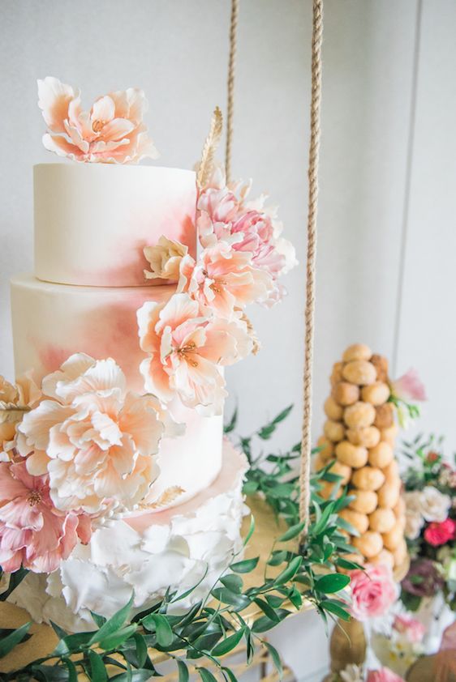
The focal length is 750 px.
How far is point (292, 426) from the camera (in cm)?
137.3
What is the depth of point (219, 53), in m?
1.116
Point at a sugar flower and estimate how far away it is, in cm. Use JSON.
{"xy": [92, 437], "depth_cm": 67.2}
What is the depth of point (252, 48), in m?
1.150
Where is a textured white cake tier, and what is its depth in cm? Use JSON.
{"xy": [145, 556], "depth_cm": 75.5}
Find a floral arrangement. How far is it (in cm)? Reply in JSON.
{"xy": [430, 523], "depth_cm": 125.0}
